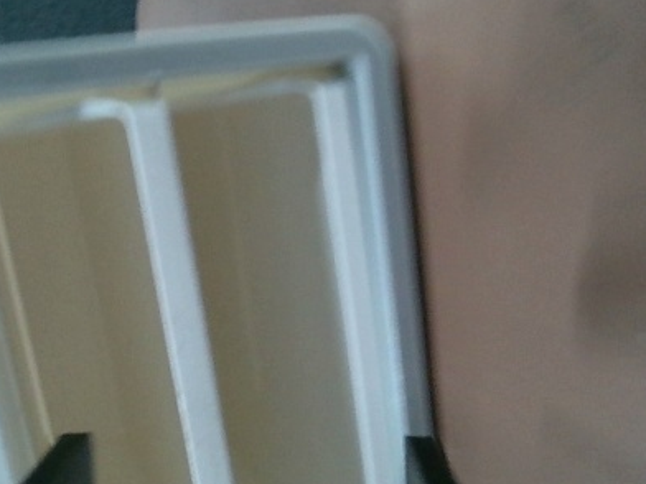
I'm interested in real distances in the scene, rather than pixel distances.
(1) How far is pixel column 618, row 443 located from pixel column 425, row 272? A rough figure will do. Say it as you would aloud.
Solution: Nine centimetres
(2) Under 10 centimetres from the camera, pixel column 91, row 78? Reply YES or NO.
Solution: NO
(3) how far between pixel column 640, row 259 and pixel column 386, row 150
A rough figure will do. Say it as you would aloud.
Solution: Nine centimetres
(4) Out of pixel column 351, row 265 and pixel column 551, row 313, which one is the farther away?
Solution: Pixel column 351, row 265
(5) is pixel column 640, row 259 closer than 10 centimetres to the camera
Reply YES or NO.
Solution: NO
